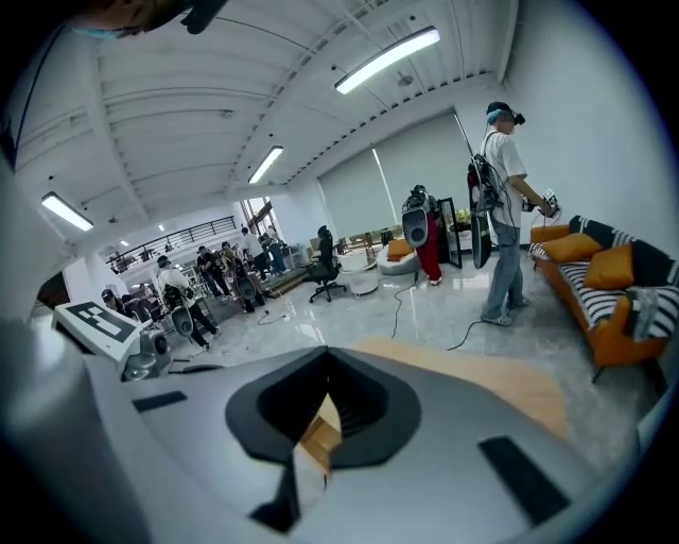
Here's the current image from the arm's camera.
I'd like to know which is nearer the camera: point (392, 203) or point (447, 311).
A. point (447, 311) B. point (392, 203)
A.
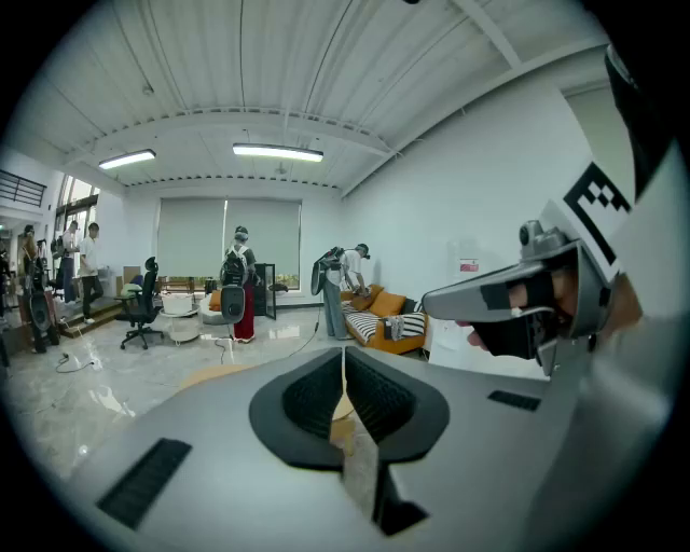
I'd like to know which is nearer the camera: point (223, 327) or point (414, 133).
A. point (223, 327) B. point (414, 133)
B.
